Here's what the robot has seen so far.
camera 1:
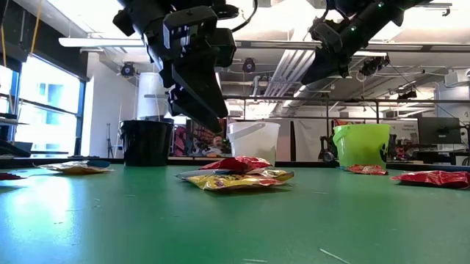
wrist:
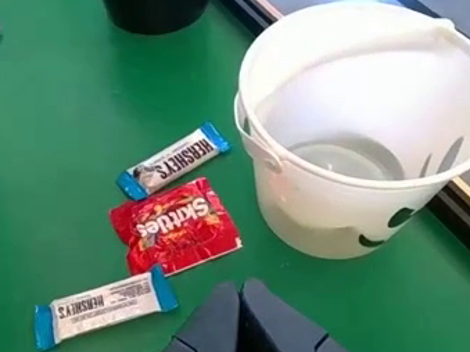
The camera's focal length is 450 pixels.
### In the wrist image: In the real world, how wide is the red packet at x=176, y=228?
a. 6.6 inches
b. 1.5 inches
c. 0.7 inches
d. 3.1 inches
d.

